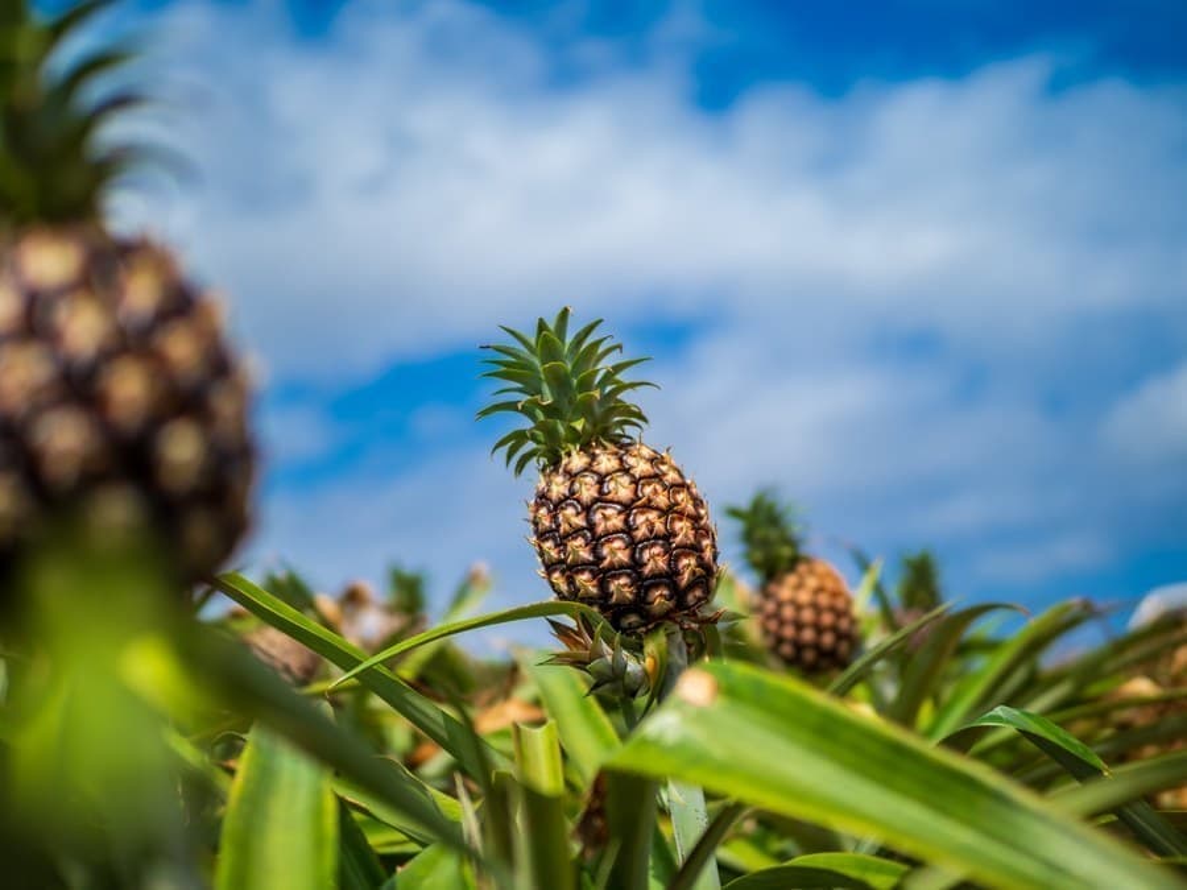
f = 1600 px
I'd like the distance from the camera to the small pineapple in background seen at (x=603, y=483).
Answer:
47 inches.
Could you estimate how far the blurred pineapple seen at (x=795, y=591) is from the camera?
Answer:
72 inches.
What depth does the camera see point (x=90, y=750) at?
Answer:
32 inches.
